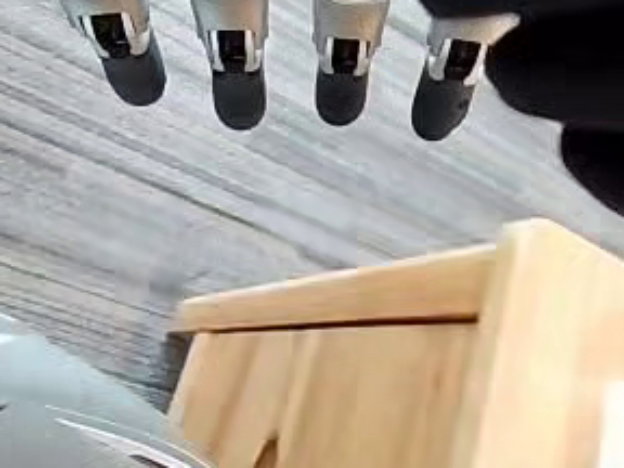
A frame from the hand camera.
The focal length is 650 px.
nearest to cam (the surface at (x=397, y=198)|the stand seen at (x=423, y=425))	The stand seen at (x=423, y=425)
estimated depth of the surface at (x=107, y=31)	5.9 inches
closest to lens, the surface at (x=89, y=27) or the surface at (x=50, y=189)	The surface at (x=89, y=27)
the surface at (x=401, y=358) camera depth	12.4 inches
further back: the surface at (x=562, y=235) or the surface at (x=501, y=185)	The surface at (x=501, y=185)
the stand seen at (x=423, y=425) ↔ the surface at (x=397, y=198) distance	19.4 inches
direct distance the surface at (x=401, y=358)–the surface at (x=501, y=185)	21.9 inches
